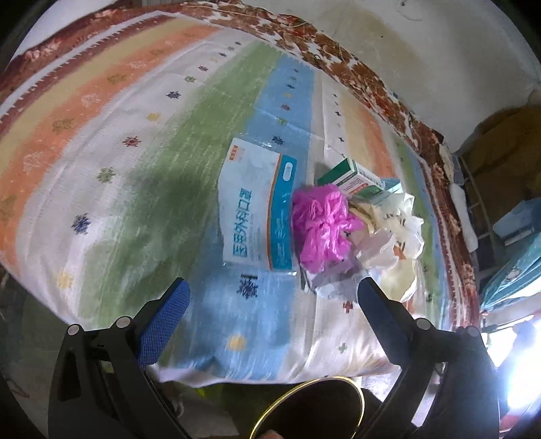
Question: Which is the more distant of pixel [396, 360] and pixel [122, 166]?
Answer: Looks like pixel [122, 166].

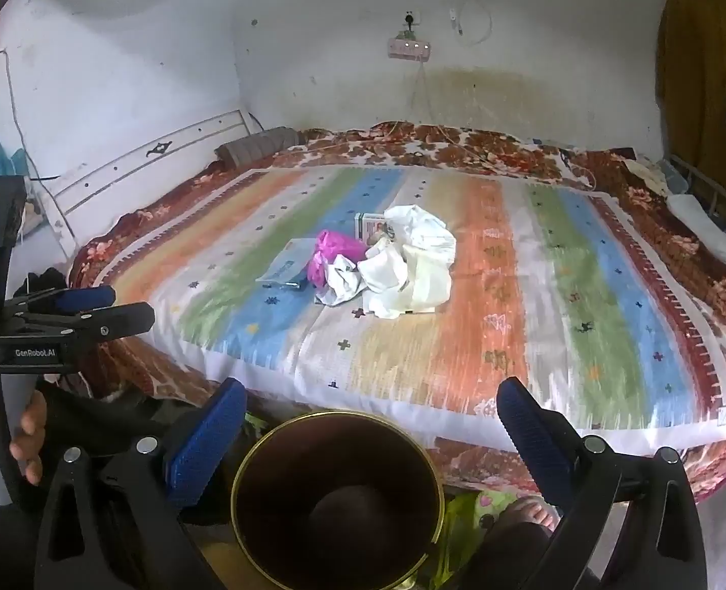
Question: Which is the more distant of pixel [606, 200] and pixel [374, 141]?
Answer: Looks like pixel [374, 141].

